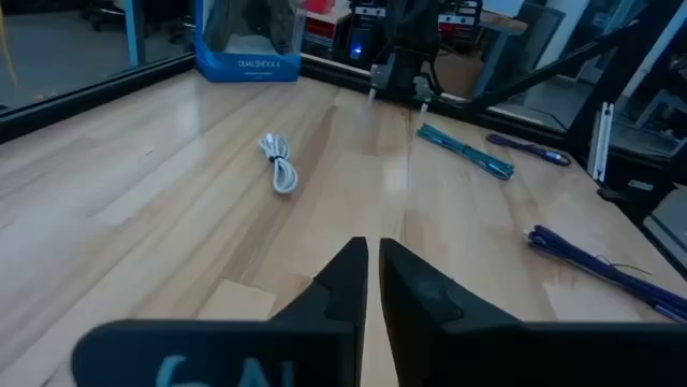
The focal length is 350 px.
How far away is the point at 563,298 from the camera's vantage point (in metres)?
0.324

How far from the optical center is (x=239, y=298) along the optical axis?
24.3cm

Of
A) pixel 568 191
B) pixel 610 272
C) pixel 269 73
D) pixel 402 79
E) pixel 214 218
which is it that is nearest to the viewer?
pixel 214 218

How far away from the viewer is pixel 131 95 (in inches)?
18.33

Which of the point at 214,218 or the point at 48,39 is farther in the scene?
the point at 48,39

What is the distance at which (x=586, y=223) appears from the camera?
46.3cm

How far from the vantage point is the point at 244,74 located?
0.596m

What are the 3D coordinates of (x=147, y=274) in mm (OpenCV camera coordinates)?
(-139, 54, 242)

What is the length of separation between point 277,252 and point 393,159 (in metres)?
0.249

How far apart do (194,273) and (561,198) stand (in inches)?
19.73

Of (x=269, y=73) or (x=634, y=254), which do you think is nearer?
(x=634, y=254)

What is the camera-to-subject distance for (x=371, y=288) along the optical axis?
27.9cm

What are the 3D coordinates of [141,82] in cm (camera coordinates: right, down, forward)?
(-29.1, -16.3, 48.8)

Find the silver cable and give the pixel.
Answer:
[278,161]

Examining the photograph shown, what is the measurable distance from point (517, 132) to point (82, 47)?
139.98 inches

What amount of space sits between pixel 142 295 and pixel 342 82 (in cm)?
58.1

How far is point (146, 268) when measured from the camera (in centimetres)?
24.6

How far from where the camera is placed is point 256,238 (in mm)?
297
